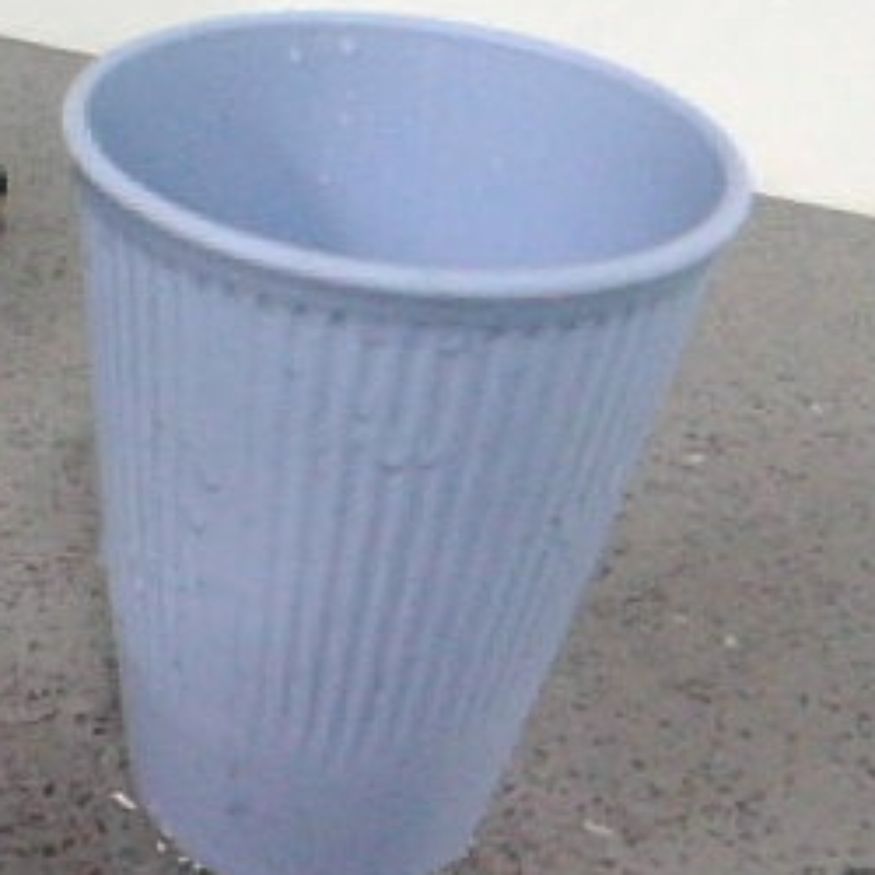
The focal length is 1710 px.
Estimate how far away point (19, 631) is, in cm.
29.4
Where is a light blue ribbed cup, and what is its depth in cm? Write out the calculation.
Position in the image: (362, 208)
Endpoints: (393, 20), (469, 842)
Apparent size = √((469 − 393)² + (842 − 20)²) = 826 px
Actual size ≈ 11.6 cm
Depth = focal length × actual size / apparent size = 1710 × 11.6 / 826 = 24.0 cm
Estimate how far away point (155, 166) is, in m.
0.216
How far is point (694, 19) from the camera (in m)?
0.450
